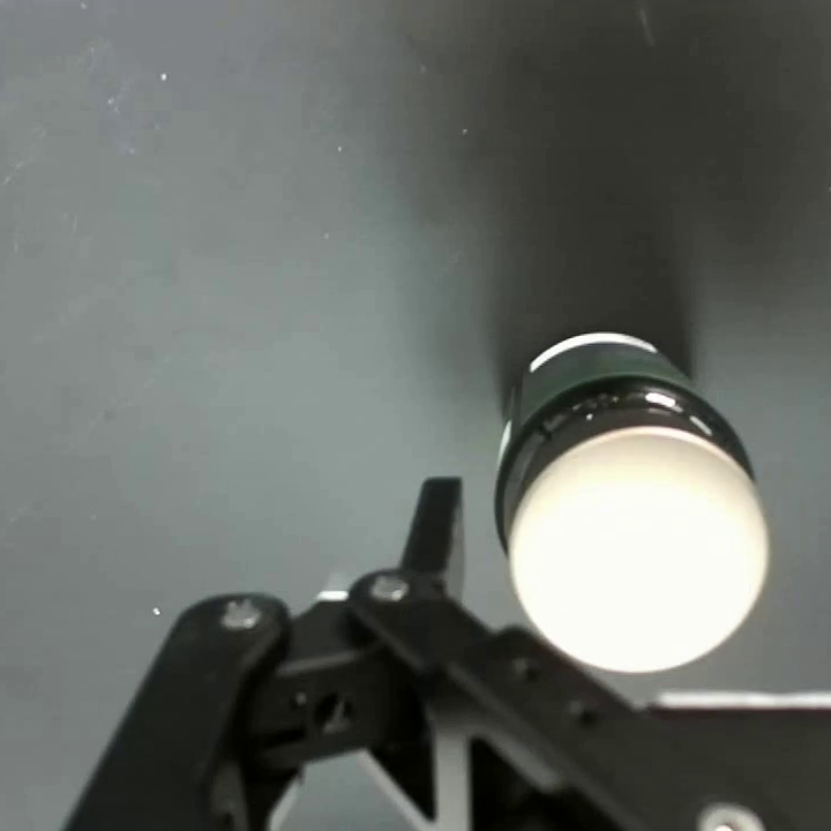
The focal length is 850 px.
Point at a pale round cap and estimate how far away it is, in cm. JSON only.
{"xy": [638, 540], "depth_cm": 17.1}
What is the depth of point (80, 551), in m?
0.298
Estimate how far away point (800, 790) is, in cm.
8.4
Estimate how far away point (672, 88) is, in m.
0.259
